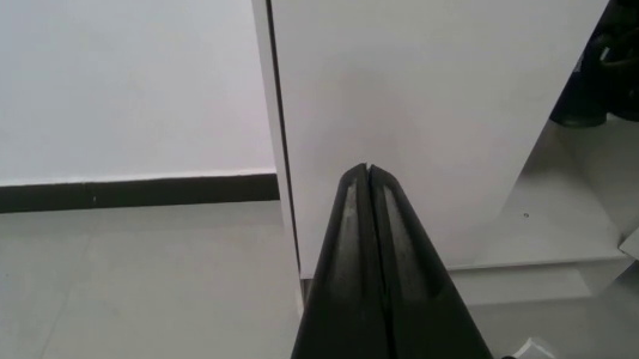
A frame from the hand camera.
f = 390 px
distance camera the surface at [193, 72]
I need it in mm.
Around 546 millimeters.
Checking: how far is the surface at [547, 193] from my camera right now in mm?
Around 553 millimeters.
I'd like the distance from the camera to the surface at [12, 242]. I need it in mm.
Around 680 millimeters.
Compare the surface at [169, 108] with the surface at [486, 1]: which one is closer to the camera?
The surface at [486, 1].
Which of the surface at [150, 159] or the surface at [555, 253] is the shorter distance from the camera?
The surface at [555, 253].
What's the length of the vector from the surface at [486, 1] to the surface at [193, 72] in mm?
Around 410 millimeters.
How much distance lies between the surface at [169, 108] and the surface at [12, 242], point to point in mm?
Around 380 millimeters.
